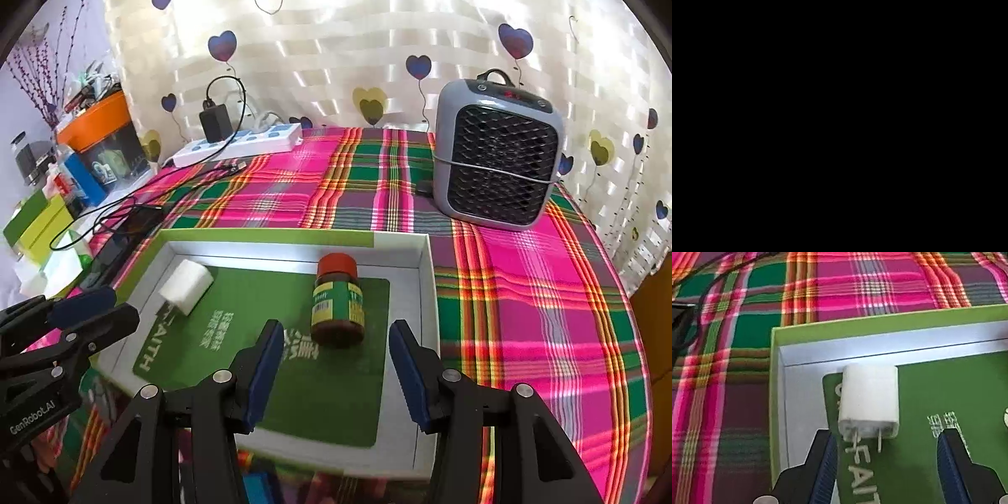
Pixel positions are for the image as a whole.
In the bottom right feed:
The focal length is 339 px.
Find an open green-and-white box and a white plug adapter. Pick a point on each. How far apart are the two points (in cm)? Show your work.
Open green-and-white box: pixel (918, 321), depth ~ 22.0 cm
White plug adapter: pixel (870, 403), depth ~ 18.1 cm
Gap across the image ~ 5.6 cm
Depth gap = 22.0 - 18.1 = 3.9 cm
Distance = sqrt(gap across the image**2 + depth gap**2) = sqrt(5.6**2 + 3.9**2) = 6.8 cm
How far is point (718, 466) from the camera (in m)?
0.168
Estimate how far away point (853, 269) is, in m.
0.312
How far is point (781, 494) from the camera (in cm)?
8.1
